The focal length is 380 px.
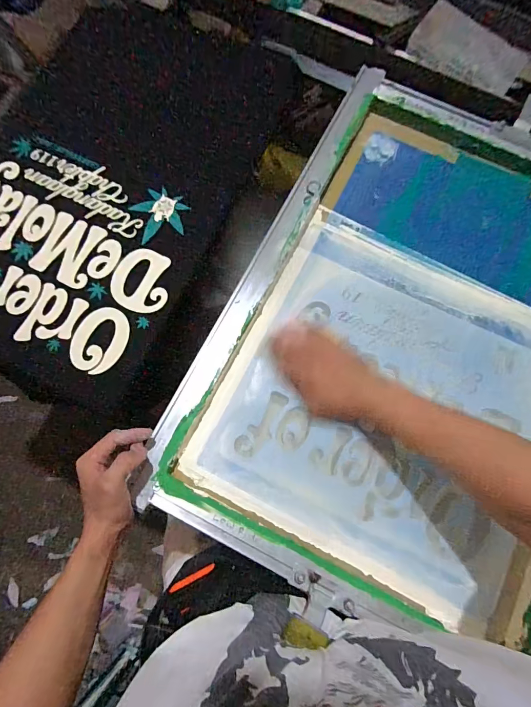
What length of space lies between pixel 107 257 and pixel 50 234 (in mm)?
107

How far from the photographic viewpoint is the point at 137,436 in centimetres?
43.5

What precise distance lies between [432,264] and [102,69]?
2.048 feet

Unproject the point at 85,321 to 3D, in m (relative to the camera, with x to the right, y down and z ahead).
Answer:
(-0.279, -0.043, 0.577)

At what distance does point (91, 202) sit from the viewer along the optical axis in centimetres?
64.4

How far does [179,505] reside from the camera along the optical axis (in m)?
0.43

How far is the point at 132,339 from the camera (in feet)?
1.89

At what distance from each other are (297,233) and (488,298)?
29.7 centimetres

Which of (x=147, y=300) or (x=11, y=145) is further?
(x=11, y=145)

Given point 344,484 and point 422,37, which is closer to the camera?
point 344,484

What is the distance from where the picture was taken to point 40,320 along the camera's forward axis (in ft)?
1.90

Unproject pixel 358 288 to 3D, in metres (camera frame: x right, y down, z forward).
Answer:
(0.134, -0.088, 0.587)

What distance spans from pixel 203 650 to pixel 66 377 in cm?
41.5

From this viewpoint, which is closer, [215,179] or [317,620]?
[317,620]

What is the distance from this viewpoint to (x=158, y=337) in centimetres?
58.4

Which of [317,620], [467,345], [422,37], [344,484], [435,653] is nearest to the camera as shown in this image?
[435,653]

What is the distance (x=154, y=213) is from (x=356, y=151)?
1.125ft

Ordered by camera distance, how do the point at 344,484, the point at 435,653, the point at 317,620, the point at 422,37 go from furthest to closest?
the point at 422,37, the point at 344,484, the point at 317,620, the point at 435,653

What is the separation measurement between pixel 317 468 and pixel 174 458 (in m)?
0.19

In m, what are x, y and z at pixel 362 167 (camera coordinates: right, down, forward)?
(0.153, -0.290, 0.670)

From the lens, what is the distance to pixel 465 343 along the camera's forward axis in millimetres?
565

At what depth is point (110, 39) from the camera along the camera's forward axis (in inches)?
27.37

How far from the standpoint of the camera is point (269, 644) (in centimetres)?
33.3
